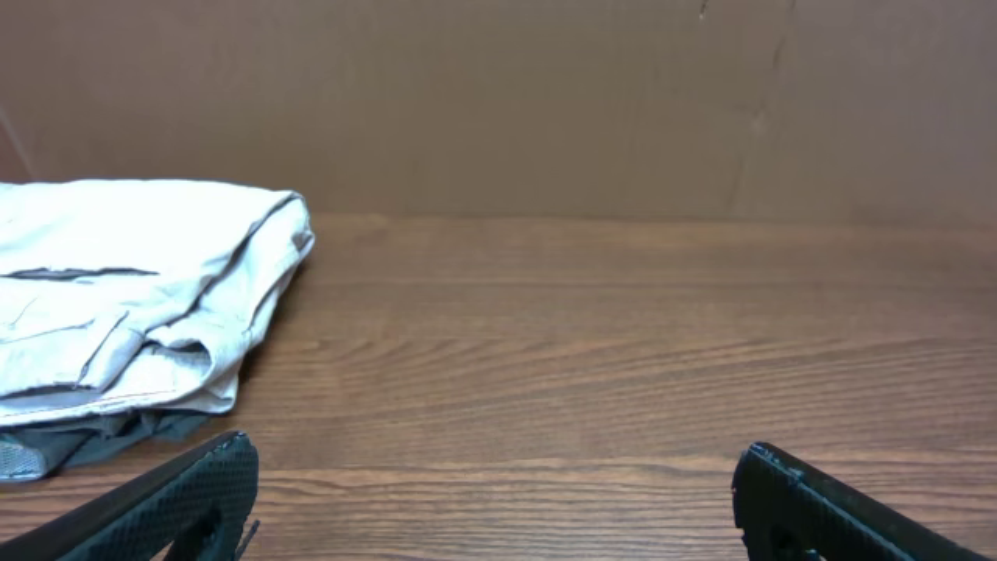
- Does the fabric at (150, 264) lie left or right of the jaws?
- left
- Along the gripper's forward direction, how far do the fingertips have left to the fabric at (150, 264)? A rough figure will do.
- about 0.25 metres
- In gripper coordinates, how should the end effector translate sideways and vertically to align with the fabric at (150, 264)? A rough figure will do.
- left 0.24 metres; down 0.07 metres
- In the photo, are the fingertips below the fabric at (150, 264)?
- yes
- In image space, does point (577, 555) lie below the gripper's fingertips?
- yes
